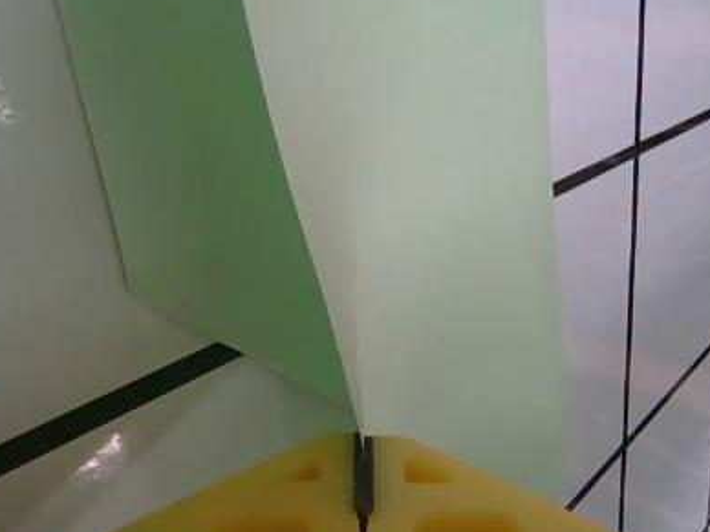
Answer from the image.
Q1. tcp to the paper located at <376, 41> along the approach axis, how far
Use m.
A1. 0.051

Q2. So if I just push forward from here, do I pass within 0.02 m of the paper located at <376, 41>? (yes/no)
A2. No.

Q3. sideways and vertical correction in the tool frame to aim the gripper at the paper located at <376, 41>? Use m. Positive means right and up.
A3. 0.002, 0.044

